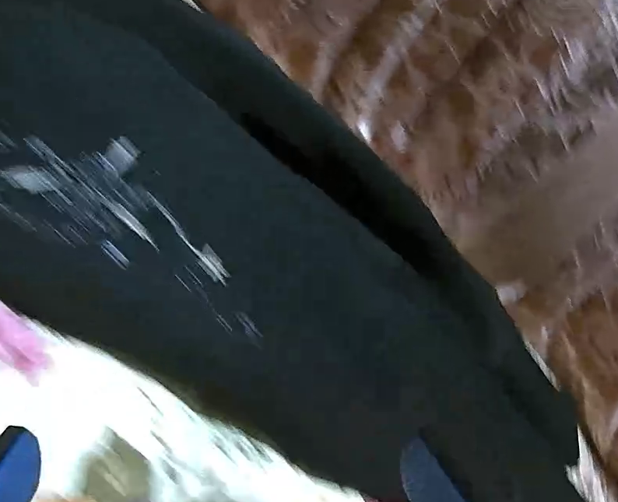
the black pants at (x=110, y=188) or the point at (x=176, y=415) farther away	The black pants at (x=110, y=188).
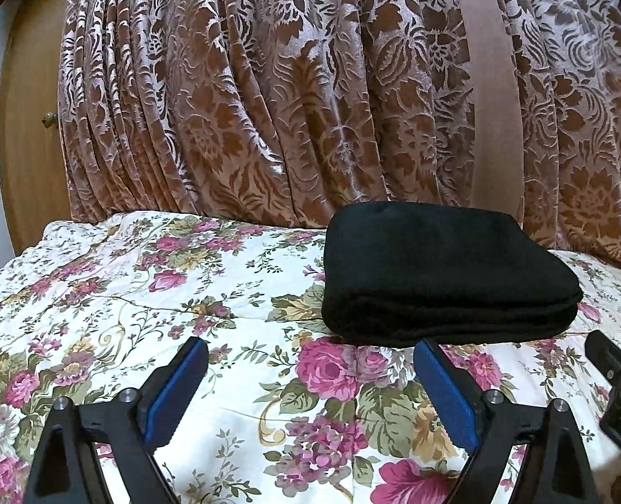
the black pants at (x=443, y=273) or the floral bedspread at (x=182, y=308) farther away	The floral bedspread.
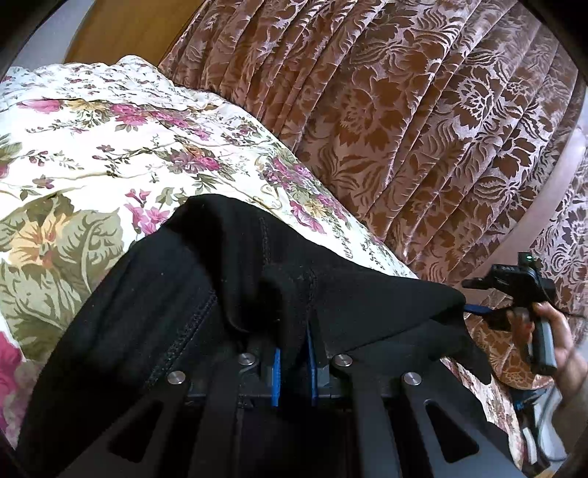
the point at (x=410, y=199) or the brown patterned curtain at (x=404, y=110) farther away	The point at (x=410, y=199).
